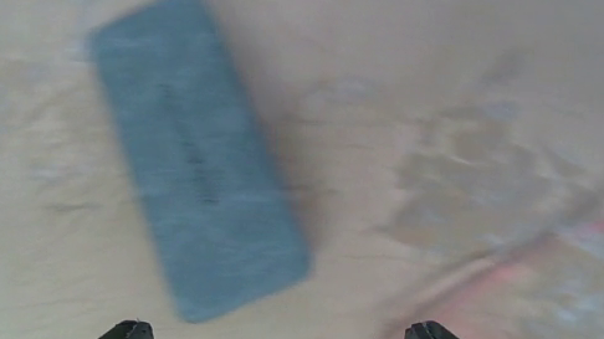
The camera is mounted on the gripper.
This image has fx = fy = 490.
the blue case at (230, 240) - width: 6.4cm
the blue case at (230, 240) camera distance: 21.9cm
